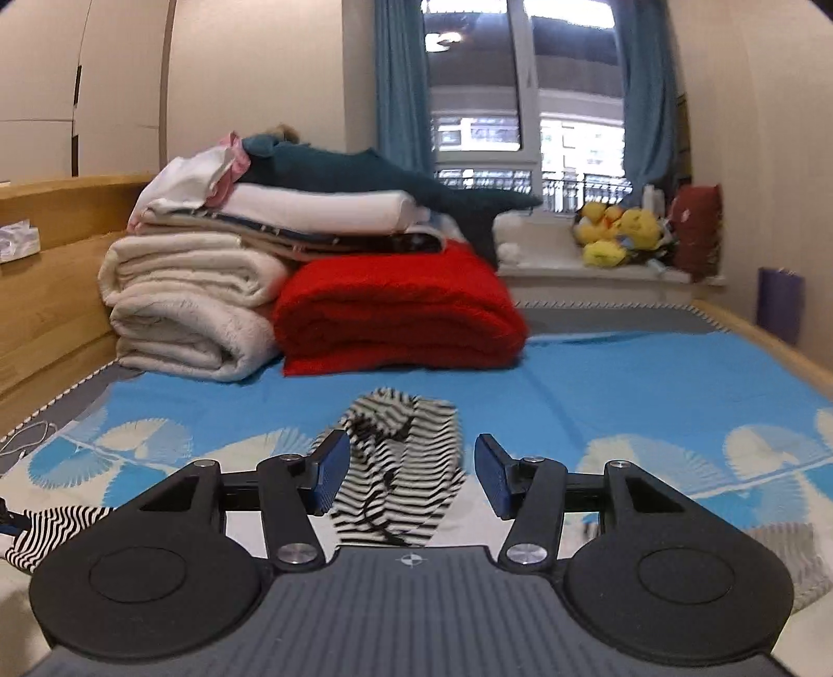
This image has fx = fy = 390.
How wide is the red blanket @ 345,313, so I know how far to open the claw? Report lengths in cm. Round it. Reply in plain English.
The width of the red blanket @ 345,313 is 25 centimetres.
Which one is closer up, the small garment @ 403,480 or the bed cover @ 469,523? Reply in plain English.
Checking the small garment @ 403,480 against the bed cover @ 469,523, the one with less depth is the bed cover.
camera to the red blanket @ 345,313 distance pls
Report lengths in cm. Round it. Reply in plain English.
From the lens, the red blanket @ 345,313 is about 83 centimetres away.
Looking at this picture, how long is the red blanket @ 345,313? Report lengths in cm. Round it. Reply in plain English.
Based on the photo, the length of the red blanket @ 345,313 is estimated at 54 centimetres.
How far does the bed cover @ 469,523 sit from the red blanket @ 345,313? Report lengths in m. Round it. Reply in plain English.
Measured point to point, the red blanket @ 345,313 and the bed cover @ 469,523 are 0.53 metres apart.
